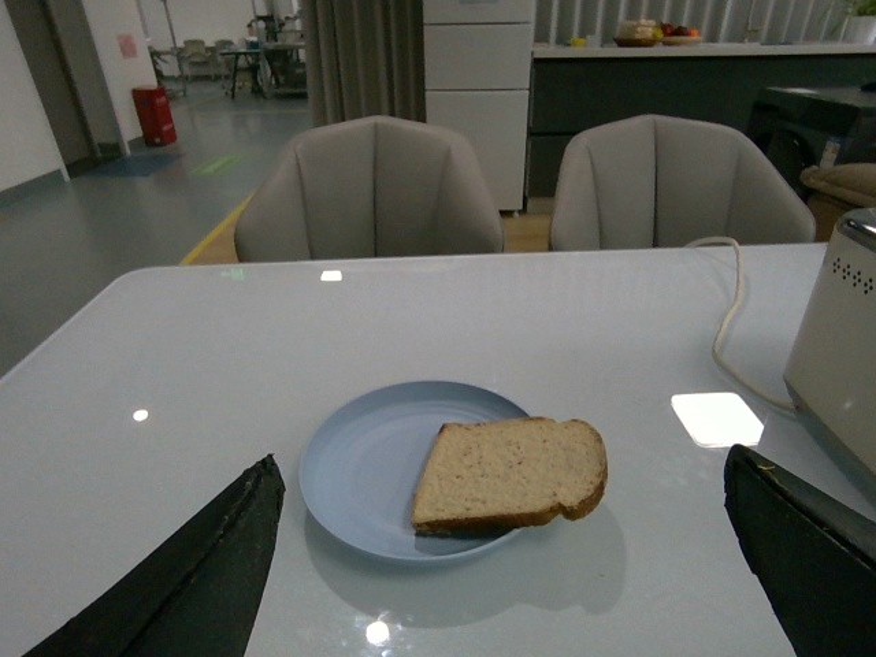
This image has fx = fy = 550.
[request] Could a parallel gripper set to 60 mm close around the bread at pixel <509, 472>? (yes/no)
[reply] No
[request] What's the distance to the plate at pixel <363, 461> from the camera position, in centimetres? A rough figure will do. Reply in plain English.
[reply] The camera sees the plate at pixel <363, 461> at a depth of 45 cm.
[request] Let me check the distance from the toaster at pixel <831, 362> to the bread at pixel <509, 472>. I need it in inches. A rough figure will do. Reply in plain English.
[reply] The toaster at pixel <831, 362> and the bread at pixel <509, 472> sit about 11 in from each other.
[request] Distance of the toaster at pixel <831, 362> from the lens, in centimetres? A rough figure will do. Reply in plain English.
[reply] Seen from the camera, the toaster at pixel <831, 362> lies at a depth of 44 cm.
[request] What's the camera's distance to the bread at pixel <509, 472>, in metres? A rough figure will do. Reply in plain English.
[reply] The estimated depth of the bread at pixel <509, 472> from the camera is 0.40 m.
